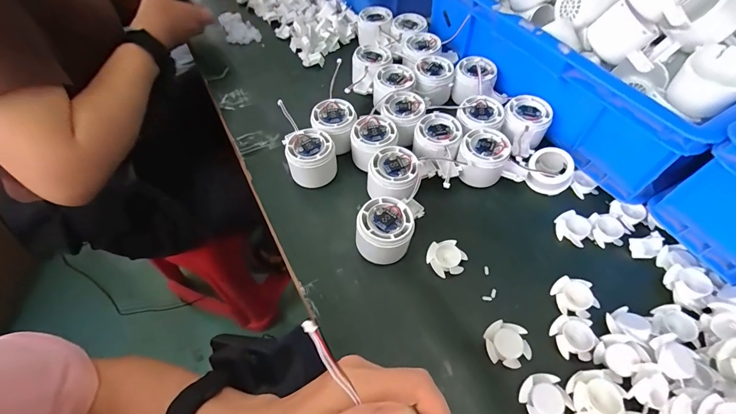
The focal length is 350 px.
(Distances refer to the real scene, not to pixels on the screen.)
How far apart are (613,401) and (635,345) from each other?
59mm

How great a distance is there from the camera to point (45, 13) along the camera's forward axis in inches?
15.31

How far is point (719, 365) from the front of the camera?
302 mm

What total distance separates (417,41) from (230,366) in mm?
499

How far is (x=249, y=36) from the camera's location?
63.3cm

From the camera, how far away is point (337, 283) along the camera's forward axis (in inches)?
14.70

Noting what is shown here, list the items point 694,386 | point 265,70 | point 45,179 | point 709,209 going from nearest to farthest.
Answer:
point 694,386, point 709,209, point 45,179, point 265,70

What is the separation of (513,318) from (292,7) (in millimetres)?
634

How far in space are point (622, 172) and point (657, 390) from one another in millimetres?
229

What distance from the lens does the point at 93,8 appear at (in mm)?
468

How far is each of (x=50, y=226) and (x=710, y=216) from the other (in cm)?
86.7

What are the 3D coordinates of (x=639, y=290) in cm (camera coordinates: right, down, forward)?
(27.9, 8.6, 36.1)

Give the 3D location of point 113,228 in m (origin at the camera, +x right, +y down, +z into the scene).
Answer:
(-0.425, 0.035, 0.585)

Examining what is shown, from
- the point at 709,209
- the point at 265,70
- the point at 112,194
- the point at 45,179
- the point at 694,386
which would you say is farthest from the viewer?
the point at 265,70

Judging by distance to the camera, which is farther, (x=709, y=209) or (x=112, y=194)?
(x=112, y=194)

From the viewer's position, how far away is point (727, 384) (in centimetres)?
29.2

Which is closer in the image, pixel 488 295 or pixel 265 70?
pixel 488 295

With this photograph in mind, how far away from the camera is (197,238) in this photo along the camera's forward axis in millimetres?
663

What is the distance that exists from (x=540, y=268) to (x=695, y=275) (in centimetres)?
14.1

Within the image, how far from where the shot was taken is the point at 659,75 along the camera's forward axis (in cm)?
41.4

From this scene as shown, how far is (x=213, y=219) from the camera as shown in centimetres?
63.4

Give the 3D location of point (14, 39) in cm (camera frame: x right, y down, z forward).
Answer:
(-36.8, -17.4, 36.6)

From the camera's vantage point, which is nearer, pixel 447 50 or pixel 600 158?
pixel 600 158
